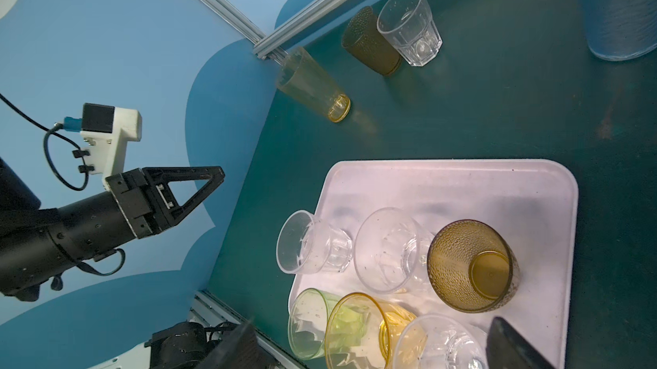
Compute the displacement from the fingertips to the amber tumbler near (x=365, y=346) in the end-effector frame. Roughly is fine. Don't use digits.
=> right two millimetres; down two hundred eight millimetres; forward one hundred thirty-two millimetres
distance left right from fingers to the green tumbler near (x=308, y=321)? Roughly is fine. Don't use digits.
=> left seventy-one millimetres
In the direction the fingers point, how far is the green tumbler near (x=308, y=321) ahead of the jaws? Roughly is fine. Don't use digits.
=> one hundred sixty-seven millimetres
